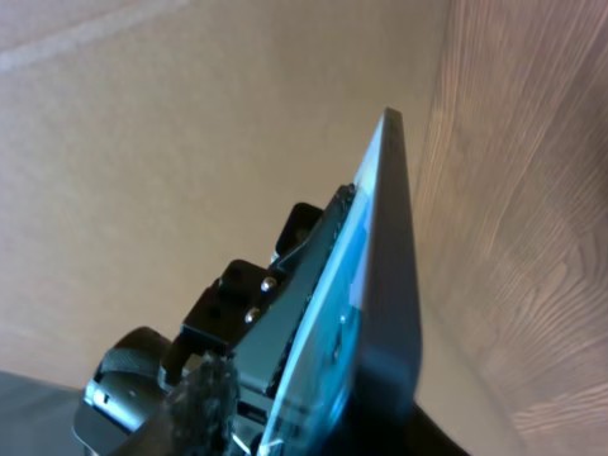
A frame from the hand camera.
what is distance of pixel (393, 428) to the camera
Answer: 2.5 inches
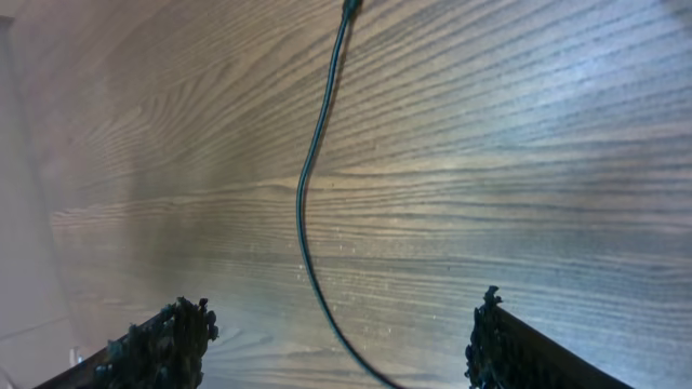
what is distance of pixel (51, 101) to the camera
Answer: 24.8 inches
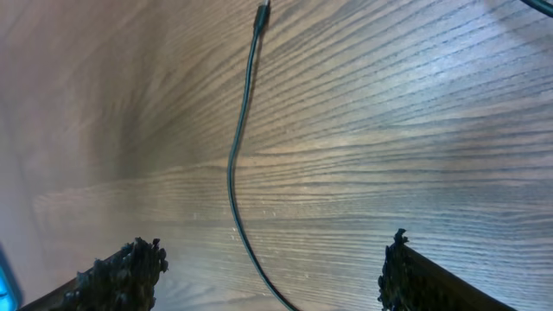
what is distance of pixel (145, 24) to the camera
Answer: 14.2 inches
